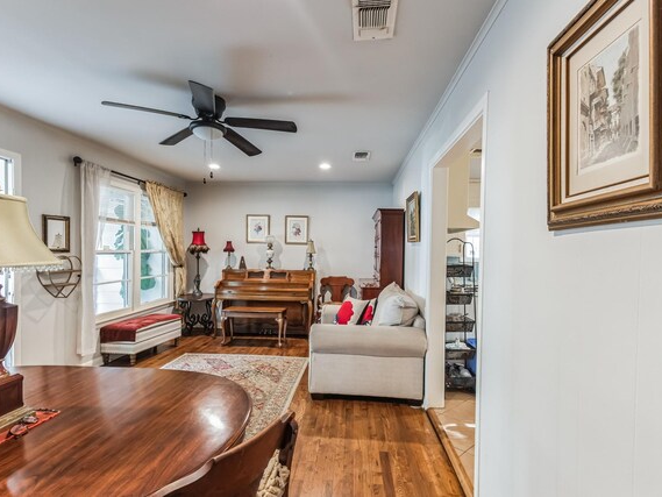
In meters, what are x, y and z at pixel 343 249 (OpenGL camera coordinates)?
(0.21, -0.02, -5.70)

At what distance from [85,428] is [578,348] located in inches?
58.7

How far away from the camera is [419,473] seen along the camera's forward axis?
80.9 inches

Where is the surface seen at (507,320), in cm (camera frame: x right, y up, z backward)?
(74, -30, -144)

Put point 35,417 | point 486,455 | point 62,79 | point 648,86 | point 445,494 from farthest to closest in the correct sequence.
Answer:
point 62,79, point 445,494, point 486,455, point 35,417, point 648,86

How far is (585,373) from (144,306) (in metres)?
4.97

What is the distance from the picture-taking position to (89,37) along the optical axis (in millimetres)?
1787

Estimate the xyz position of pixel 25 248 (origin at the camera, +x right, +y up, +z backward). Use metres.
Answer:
(-0.99, 0.00, -1.07)

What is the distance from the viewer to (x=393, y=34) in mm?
1737

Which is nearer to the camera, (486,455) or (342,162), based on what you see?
(486,455)

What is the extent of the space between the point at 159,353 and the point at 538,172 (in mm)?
4597

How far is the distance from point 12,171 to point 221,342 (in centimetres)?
306

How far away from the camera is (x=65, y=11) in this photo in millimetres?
1584

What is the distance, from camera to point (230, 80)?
2.25 metres

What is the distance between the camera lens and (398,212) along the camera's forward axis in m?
4.23

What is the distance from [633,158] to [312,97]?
2.11 m

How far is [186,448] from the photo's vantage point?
926mm

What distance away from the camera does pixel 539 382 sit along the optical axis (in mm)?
1180

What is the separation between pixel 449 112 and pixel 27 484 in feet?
8.73

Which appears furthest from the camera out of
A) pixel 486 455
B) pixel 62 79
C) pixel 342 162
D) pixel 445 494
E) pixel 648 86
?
pixel 342 162

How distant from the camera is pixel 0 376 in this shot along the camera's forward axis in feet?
3.40

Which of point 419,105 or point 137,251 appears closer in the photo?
point 419,105

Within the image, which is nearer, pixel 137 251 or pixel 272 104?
pixel 272 104
